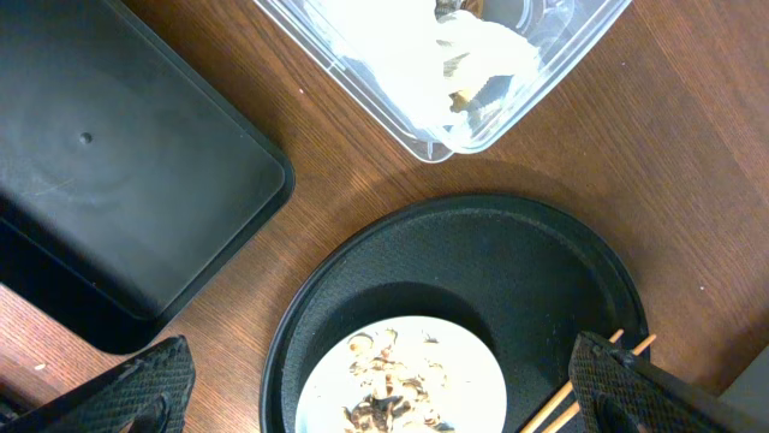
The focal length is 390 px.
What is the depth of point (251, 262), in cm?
31.5
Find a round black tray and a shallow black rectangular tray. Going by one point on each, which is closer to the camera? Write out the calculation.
Round black tray: at (487, 262), depth ≈ 34.9 cm
Shallow black rectangular tray: at (148, 181), depth ≈ 29.1 cm
Depths: 29.1 < 34.9
Answer: shallow black rectangular tray
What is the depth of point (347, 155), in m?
0.317
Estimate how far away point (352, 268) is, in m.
0.328
